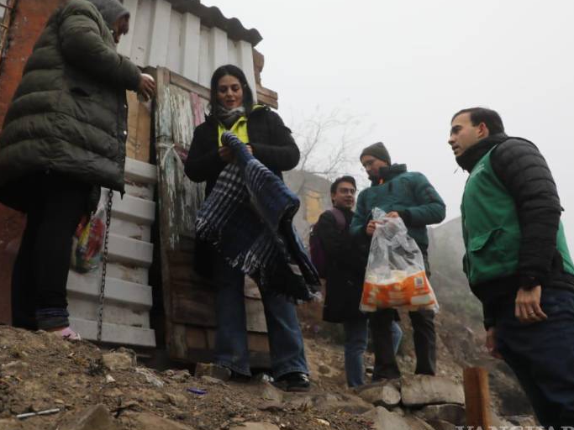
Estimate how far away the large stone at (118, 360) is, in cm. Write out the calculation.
Opposite edges: (101, 362), (135, 360)
Real size ≈ 13.9 cm
Apparent size = sqrt((135 - 101)^2 + (362 - 360)^2) = 34 px
Focal length ≈ 500 px
Distance = focal length * real size / apparent size = 500 * 13.9 / 34 = 204.4 cm
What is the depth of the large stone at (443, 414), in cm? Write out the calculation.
Opposite edges: (415, 413), (464, 416)
Real size ≈ 29.2 cm
Apparent size = sqrt((464 - 415)^2 + (416 - 413)^2) = 49 px
Distance = focal length * real size / apparent size = 500 * 29.2 / 49 = 298.0 cm
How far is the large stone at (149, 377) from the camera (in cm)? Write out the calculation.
Opposite edges: (136, 367), (162, 387)
Real size ≈ 13.1 cm
Apparent size = sqrt((162 - 136)^2 + (387 - 367)^2) = 33 px
Distance = focal length * real size / apparent size = 500 * 13.1 / 33 = 198.5 cm
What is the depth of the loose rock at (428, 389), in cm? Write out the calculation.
Opposite edges: (400, 391), (463, 389)
Real size ≈ 37.4 cm
Apparent size = sqrt((463 - 400)^2 + (391 - 389)^2) = 63 px
Distance = focal length * real size / apparent size = 500 * 37.4 / 63 = 296.8 cm
